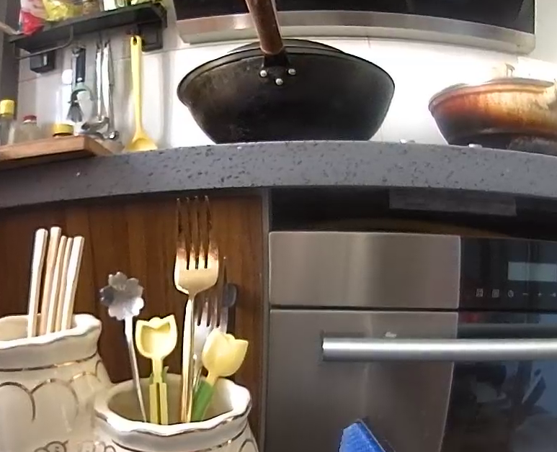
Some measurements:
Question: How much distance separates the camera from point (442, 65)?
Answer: Roughly 1013 mm.

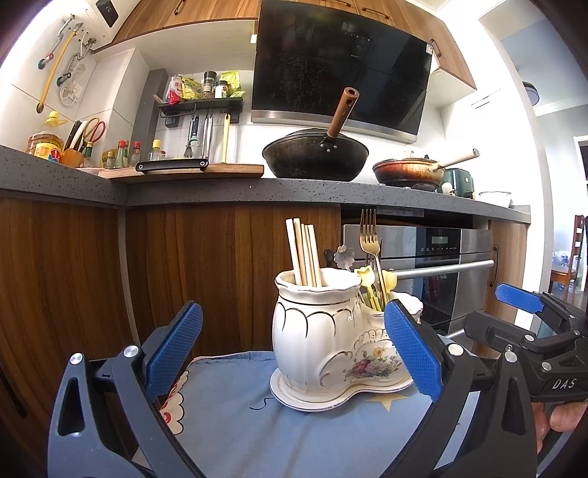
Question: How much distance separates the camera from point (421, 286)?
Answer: Roughly 513 mm.

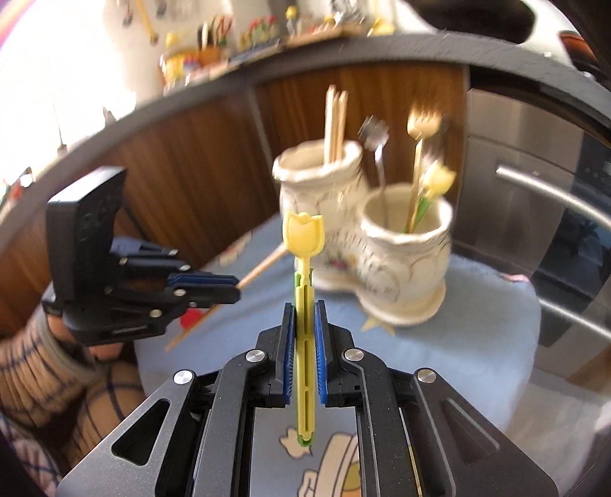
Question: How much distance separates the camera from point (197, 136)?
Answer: Roughly 427 mm.

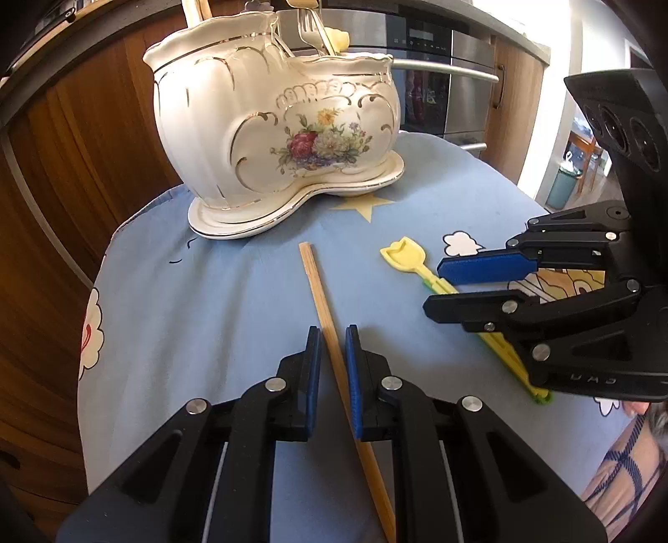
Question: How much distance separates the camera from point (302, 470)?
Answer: Roughly 86 mm.

